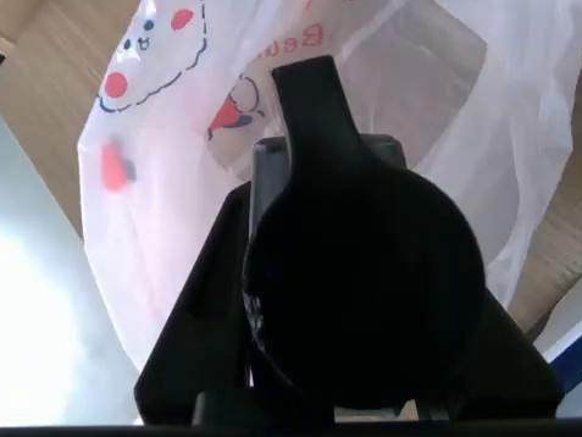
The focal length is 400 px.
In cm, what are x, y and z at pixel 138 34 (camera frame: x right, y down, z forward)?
(-7.0, -8.4, 17.9)

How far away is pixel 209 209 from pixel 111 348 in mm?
1185

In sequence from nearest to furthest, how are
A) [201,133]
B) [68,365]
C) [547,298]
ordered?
[547,298] → [201,133] → [68,365]

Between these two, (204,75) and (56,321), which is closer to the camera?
(204,75)

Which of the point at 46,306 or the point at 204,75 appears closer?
the point at 204,75

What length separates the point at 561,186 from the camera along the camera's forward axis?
0.666ft

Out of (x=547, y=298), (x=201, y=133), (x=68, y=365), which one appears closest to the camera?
(x=547, y=298)

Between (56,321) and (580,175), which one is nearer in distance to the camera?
(580,175)

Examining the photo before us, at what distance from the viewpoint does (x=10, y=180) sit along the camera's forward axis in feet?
5.24

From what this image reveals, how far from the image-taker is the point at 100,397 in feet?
3.98

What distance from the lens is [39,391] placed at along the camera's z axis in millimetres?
1309

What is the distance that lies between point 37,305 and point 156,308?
57.99 inches

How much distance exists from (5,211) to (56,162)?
5.028ft

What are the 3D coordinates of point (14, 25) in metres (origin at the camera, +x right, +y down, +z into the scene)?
(-0.319, -0.223, 0.444)

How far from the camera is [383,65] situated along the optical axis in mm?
249

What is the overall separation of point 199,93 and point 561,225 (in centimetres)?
20.0

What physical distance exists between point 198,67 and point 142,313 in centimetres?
13.3

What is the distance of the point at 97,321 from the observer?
1284 millimetres

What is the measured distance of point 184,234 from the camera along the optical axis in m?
0.24

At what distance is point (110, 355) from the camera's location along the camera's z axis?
4.051ft

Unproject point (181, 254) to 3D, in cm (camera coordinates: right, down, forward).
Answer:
(-6.5, 2.1, 23.5)

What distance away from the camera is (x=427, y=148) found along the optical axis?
0.752 feet

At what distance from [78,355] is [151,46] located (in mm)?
1373
